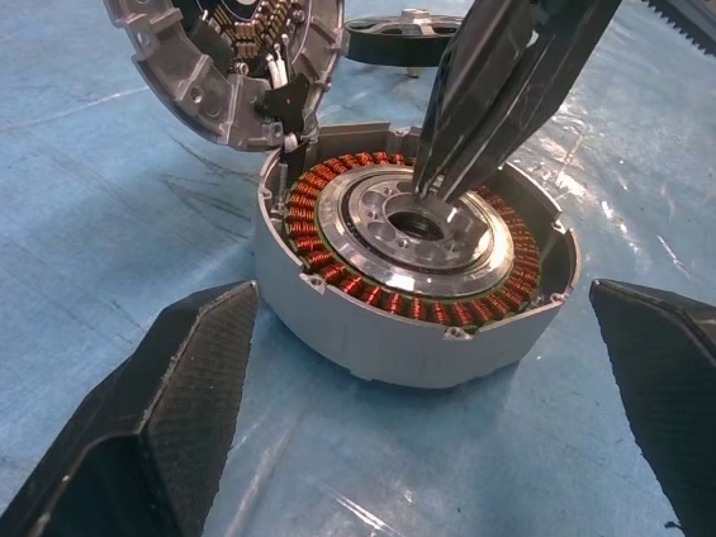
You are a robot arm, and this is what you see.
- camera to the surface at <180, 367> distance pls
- 0.069 meters.
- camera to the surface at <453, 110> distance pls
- 0.129 meters.
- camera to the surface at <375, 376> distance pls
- 0.121 meters.
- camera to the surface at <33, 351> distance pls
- 0.125 meters.
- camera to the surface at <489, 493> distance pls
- 0.122 meters.
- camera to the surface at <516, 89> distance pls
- 0.128 meters.
